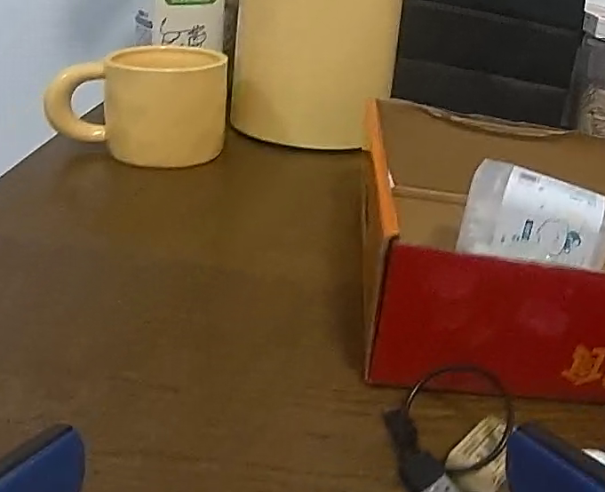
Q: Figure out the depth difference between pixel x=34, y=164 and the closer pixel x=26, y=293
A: Roughly 15.3 cm.
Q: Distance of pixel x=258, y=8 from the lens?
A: Roughly 51.5 cm.
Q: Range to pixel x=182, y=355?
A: Roughly 29.3 cm.
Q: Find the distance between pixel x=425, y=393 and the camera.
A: Roughly 28.3 cm.
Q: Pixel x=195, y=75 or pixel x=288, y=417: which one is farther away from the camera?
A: Pixel x=195, y=75.
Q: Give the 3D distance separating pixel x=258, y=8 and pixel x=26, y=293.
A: Roughly 30.9 cm.
